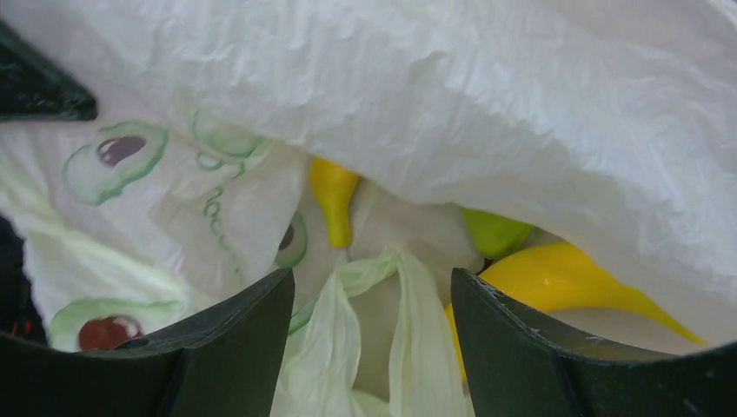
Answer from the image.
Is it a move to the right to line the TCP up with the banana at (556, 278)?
Yes
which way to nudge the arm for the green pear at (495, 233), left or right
Right
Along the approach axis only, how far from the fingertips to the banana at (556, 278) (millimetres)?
~23 mm
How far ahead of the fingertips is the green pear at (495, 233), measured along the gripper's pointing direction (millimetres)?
~54 mm
